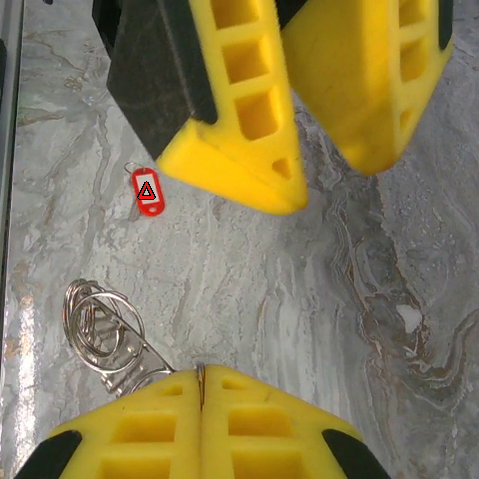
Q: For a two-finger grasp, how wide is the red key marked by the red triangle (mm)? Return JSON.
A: {"result_mm": 23}
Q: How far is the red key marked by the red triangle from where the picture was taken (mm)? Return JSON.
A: {"result_mm": 328}
